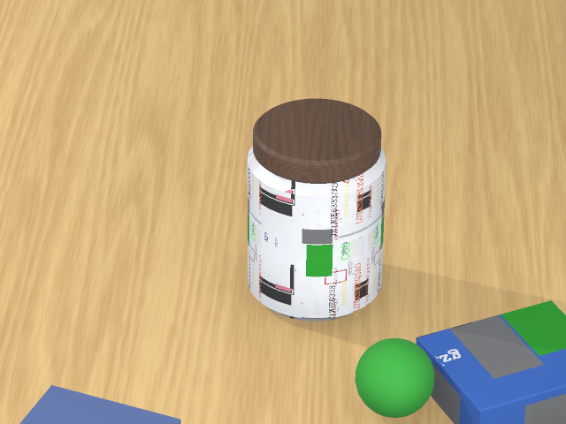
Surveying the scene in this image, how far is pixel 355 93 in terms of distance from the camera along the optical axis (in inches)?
59.40

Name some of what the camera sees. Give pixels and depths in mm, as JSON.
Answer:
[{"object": "ball", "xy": [394, 377], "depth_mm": 1187}]

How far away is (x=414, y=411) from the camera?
1.200m

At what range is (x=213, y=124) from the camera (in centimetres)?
147.4

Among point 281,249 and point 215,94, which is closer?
point 281,249

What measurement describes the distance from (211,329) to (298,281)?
5.8 cm

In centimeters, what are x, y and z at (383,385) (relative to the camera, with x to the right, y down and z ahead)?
(5.3, 9.2, 118.8)

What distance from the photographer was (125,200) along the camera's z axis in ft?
4.577

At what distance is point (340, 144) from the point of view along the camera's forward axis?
48.92 inches

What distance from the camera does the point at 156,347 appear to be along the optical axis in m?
1.266

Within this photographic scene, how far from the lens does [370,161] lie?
1244 millimetres

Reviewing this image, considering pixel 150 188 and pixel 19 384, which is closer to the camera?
pixel 19 384

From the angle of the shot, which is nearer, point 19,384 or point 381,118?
point 19,384

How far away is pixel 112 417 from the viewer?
1.127m

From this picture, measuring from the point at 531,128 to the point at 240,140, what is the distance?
7.50 inches

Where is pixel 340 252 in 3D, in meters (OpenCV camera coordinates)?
(0.032, 0.023, 1.257)

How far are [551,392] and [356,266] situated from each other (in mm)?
144

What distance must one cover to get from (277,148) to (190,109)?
259 mm
